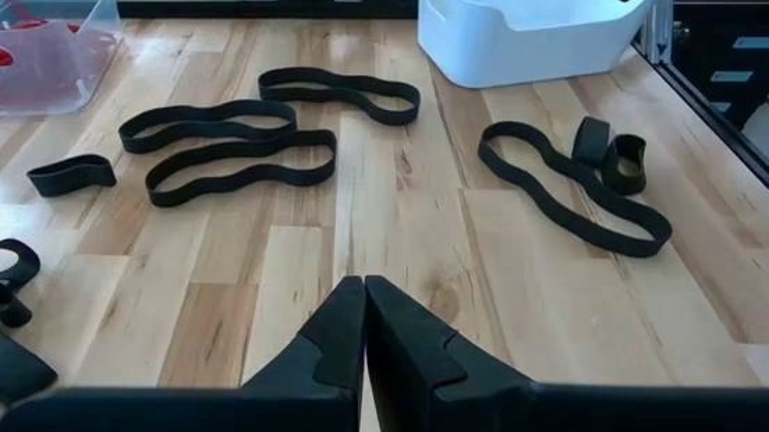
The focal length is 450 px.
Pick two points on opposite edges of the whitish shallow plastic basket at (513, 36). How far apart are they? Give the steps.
Physical size ≈ 20.1 cm
Edge pixels: (418, 26), (638, 26)
Size in pixels = 638 - 418 = 220 px
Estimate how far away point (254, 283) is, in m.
0.28
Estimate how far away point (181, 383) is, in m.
0.23
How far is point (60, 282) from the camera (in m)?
0.28
